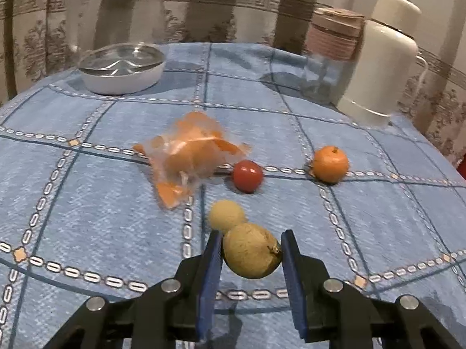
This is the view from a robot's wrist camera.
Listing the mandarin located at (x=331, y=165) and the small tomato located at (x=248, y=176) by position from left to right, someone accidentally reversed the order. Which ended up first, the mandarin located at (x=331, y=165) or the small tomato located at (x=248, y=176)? the mandarin
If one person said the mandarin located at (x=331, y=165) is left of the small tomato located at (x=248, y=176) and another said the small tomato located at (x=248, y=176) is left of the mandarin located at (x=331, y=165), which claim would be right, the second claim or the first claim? the second claim
